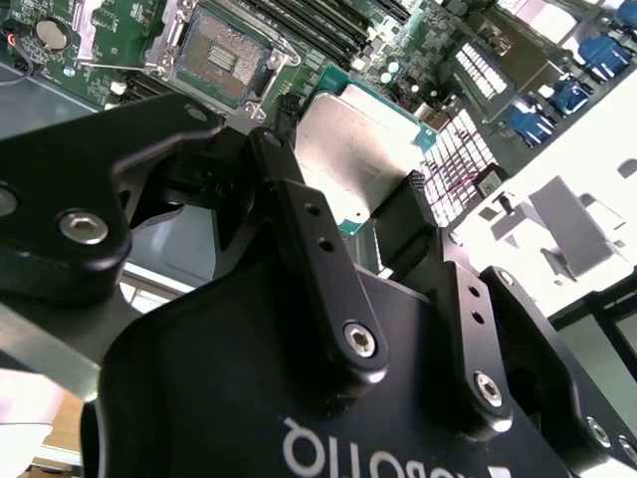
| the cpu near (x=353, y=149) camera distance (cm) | 14.6 |
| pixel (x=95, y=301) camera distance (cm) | 6.6 |
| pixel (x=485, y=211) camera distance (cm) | 20.6 |
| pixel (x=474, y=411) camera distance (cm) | 7.2 |
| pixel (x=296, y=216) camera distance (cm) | 8.6 |
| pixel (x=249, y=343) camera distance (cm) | 6.8 |
